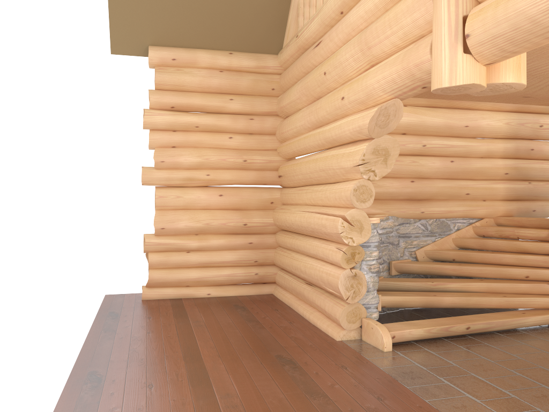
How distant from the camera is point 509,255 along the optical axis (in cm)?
694

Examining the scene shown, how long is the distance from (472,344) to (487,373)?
100cm

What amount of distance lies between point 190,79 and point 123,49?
1233mm

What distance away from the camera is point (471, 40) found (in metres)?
3.47

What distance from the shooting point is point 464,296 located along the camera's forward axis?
6.34 metres

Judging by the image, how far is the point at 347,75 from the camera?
5.81m

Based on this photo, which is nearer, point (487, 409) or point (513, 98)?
point (487, 409)

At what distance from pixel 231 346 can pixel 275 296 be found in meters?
2.96

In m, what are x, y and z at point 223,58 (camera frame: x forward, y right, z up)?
(8.40, -0.90, 2.60)

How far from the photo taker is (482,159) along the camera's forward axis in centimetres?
777

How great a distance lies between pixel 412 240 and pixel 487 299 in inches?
60.0

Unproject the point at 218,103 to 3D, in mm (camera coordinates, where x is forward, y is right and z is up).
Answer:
(8377, -987, 1800)

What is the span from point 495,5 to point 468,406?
10.3 feet

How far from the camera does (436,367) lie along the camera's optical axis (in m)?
4.90

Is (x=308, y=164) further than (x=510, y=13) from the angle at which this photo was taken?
Yes

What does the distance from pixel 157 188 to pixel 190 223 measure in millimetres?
860

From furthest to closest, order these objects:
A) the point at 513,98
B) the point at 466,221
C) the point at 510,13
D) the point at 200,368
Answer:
the point at 466,221 > the point at 513,98 > the point at 200,368 > the point at 510,13

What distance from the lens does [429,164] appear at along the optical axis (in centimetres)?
744

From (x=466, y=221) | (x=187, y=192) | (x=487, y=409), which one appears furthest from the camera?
(x=187, y=192)

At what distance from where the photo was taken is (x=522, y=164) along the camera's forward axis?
7.90 m

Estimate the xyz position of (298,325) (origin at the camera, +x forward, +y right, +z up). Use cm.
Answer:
(656, 34, -165)

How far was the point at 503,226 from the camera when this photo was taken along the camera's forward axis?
7.69m

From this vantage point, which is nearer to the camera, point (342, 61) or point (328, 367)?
point (328, 367)
